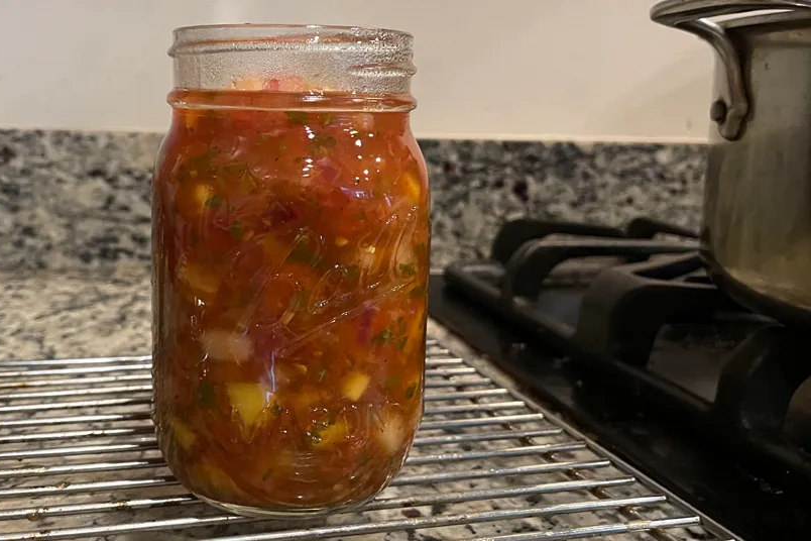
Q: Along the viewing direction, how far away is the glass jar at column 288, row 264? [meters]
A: 0.388m
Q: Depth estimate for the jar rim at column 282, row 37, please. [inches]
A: 15.7in
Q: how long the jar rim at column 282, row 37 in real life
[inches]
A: 3.4in
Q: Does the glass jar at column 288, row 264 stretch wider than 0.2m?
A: nope
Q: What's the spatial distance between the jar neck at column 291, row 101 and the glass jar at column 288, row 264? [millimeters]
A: 58mm
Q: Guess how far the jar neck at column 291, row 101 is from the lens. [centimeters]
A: 39.2cm
